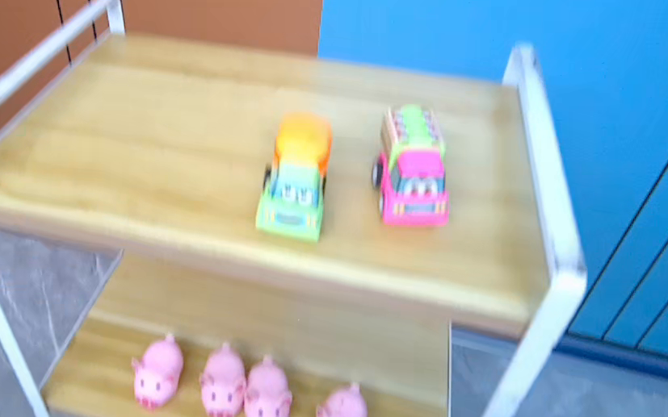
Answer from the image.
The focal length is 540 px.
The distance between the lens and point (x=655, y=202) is 0.57 metres.
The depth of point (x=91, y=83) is 0.34 metres.
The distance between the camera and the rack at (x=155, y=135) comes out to 0.31 metres.
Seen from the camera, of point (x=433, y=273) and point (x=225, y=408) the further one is point (x=225, y=408).
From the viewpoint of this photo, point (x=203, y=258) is 0.24 metres away.
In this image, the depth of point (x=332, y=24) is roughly 0.52 metres.
